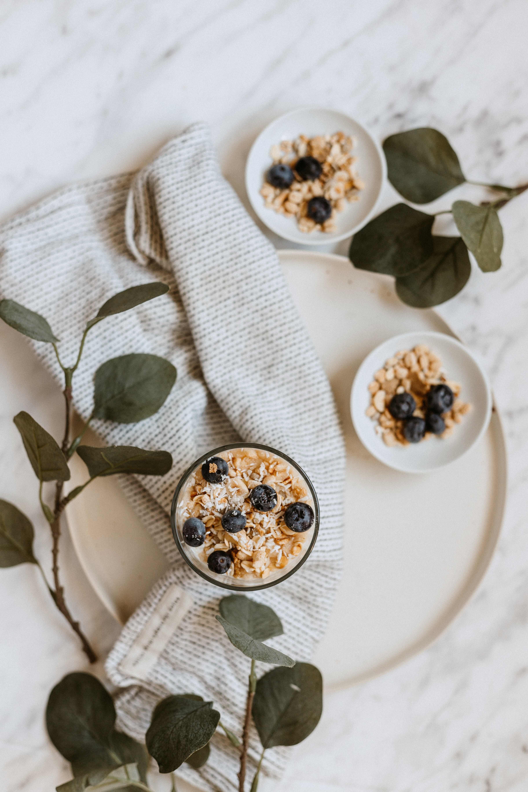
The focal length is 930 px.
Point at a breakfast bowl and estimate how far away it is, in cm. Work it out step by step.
Location: (245, 516)
Edges: (173, 499), (317, 534)
Size in the image = sqrt((317 - 173)**2 + (534 - 499)**2) = 148 px
True size ~ 7.6 cm
Depth = focal length * true size / size in the image = 930 * 7.6 / 148 = 47.8 cm
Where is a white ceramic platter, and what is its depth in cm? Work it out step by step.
Location: (381, 501)
Edges: (121, 621), (495, 412)
Size in the image = sqrt((495 - 121)**2 + (621 - 412)**2) = 428 px
True size ~ 25.4 cm
Depth = focal length * true size / size in the image = 930 * 25.4 / 428 = 55.2 cm
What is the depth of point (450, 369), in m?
0.543
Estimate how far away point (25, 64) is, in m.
0.558
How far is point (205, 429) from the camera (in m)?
0.538
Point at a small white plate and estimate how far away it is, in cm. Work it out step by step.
Location: (310, 129)
Edges: (250, 153), (380, 191)
Size in the image = sqrt((380 - 250)**2 + (191 - 153)**2) = 135 px
True size ~ 8.1 cm
Depth = focal length * true size / size in the image = 930 * 8.1 / 135 = 55.8 cm
